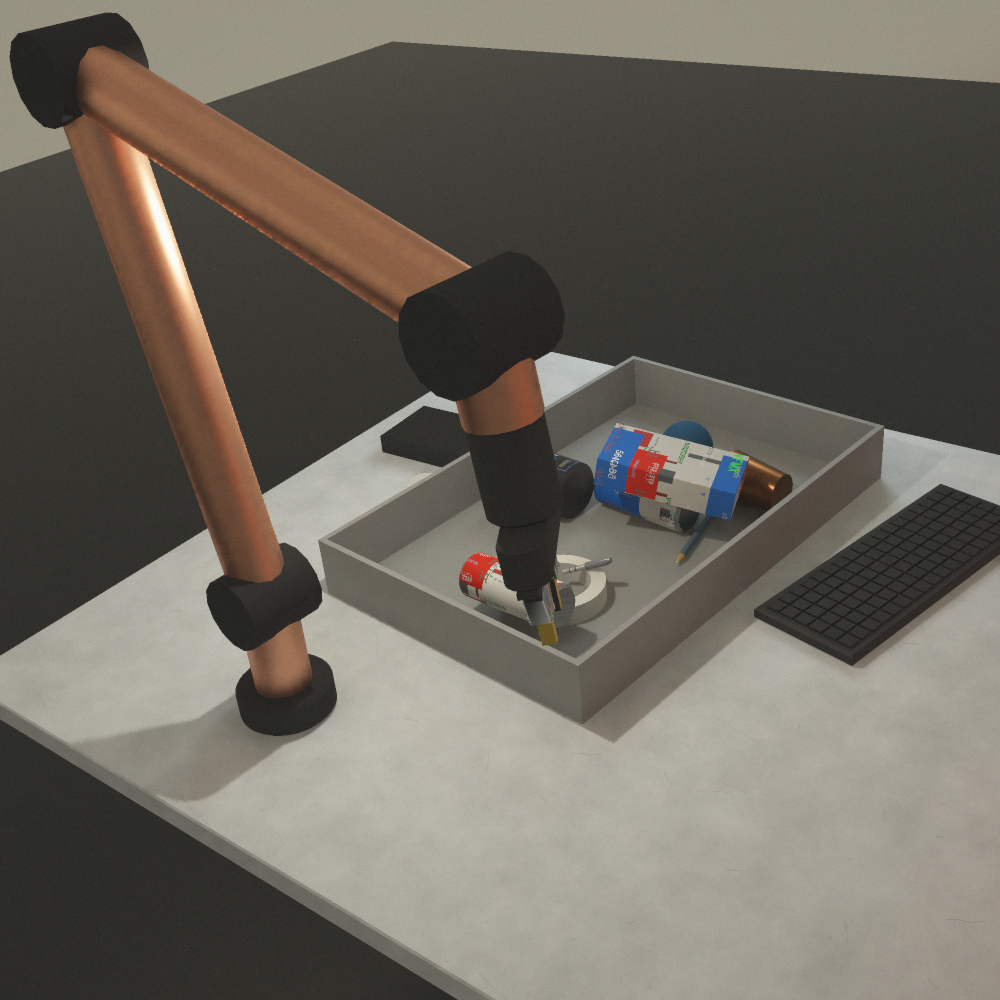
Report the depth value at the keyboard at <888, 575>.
around 4.8 ft

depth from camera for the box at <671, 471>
around 5.0 ft

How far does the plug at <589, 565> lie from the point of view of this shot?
around 4.9 ft

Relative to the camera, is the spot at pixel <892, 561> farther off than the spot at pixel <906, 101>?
no

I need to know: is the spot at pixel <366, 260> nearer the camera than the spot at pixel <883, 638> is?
yes

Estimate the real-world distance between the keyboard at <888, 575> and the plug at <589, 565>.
around 1.1 ft

